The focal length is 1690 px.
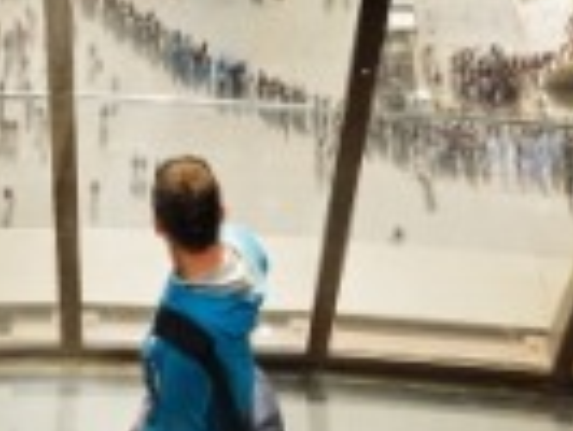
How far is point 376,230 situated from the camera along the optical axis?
547 centimetres

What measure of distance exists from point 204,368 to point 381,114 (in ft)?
3.79

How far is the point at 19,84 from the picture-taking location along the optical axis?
5.02 m

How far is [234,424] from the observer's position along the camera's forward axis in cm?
440

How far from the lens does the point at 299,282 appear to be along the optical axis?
18.5 feet

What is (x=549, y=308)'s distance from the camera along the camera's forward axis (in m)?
5.71

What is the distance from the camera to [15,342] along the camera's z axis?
5.71 meters

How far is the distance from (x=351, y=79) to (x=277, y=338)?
1.18 meters

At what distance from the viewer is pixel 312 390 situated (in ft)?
19.0

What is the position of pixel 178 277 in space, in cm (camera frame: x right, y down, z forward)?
(-27, 15, 416)

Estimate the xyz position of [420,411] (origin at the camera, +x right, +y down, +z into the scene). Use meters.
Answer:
(0.45, 0.66, 5.74)

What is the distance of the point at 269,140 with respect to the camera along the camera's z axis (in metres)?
5.18

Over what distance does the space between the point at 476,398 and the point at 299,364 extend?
0.61m

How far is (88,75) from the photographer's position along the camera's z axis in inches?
195

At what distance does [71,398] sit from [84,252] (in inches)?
19.7

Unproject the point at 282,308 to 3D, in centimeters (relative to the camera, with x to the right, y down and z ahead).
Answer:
(-2, 31, 571)
